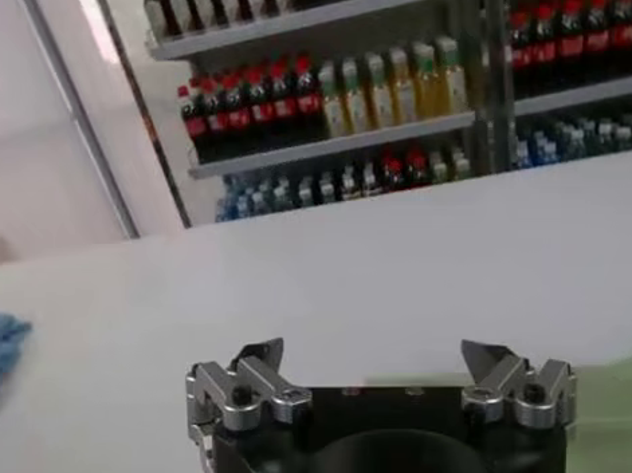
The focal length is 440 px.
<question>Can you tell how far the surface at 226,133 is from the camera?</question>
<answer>About 1375 millimetres</answer>
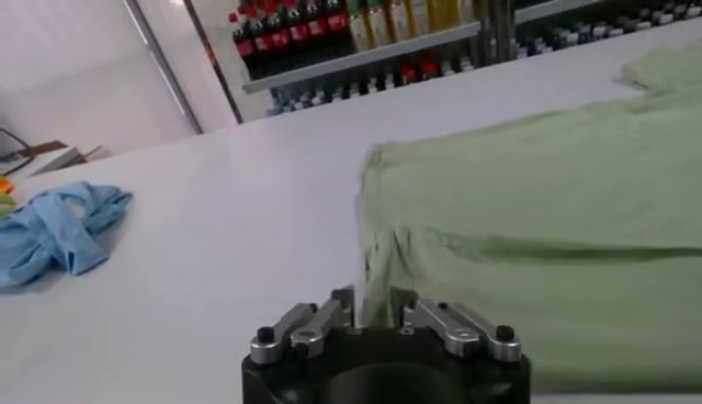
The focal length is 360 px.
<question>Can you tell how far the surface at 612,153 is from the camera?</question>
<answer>About 356 millimetres</answer>
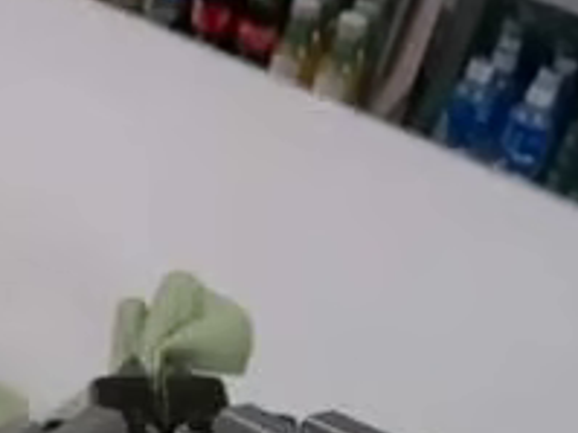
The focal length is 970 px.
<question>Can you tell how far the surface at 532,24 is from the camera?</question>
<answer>About 1450 millimetres</answer>
